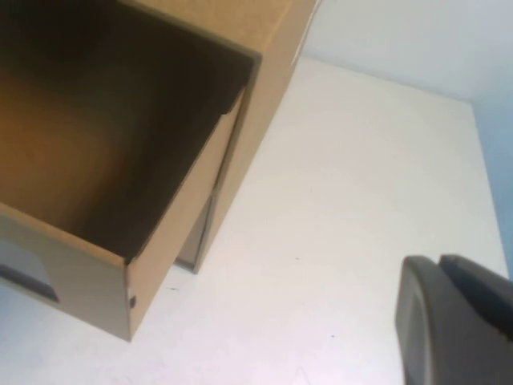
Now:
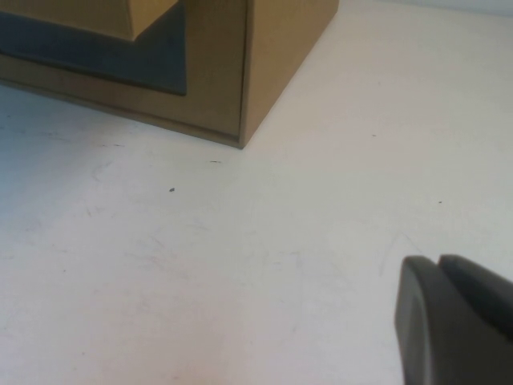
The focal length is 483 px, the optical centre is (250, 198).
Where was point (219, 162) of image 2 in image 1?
[177, 289]
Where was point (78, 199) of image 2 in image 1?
[69, 332]
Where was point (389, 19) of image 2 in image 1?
[333, 98]
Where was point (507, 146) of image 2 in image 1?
[393, 275]
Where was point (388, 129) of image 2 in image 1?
[309, 252]
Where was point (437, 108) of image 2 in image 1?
[350, 227]
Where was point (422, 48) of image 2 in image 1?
[353, 144]
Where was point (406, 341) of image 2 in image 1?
on the gripper
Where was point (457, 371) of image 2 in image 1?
on the gripper
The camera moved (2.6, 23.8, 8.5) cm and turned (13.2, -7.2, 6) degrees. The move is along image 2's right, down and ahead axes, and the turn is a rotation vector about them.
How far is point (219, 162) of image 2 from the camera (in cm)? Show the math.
Match in image 1: (177, 289)
Lens distortion: small
Corrected for the turn = (177, 289) rotated by (-13.2, 7.2, -6) degrees = (252, 415)
Parallax in y = 415 − 162 = 253 px
Pixels from centre = 415 − 198 = 217 px
Depth = (focal length × move down − pixels from centre × move ahead) / parallax = (483 × 23.8 − 217 × 8.5) / 253 = (11495.4 − 1844.5) / 253 = 9650.9 / 253 = 38.1 cm
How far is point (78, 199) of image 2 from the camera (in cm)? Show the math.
Match in image 1: (69, 332)
Lens distortion: small
Corrected for the turn = (69, 332) rotated by (-13.2, 7.2, -6) degrees = (143, 471)
Parallax in y = 471 − 199 = 272 px
Pixels from centre = 471 − 198 = 273 px
Depth = (focal length × move down − pixels from centre × move ahead) / parallax = (483 × 23.8 − 273 × 8.5) / 272 = (11495.4 − 2320.5) / 272 = 9174.9 / 272 = 33.7 cm
